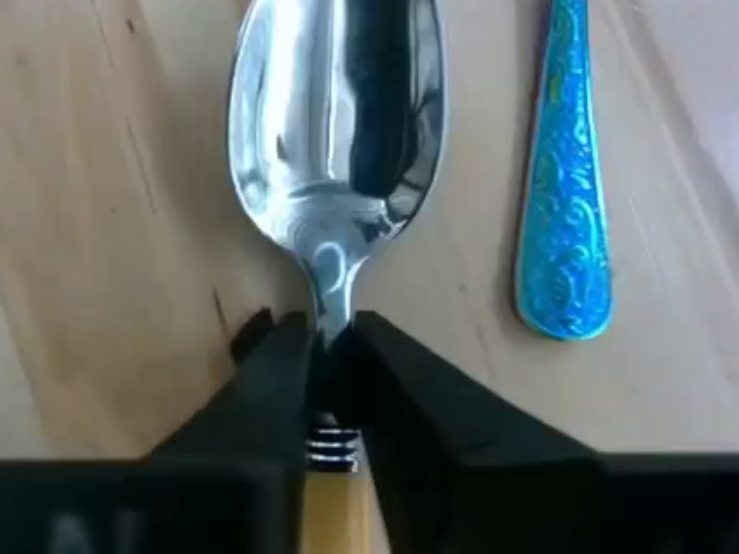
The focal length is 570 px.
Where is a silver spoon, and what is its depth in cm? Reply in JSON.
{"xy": [338, 68], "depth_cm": 9.0}
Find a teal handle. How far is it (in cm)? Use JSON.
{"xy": [563, 274], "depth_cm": 9.5}
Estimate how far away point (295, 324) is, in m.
0.10
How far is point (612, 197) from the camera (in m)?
0.10
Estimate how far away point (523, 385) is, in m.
0.10
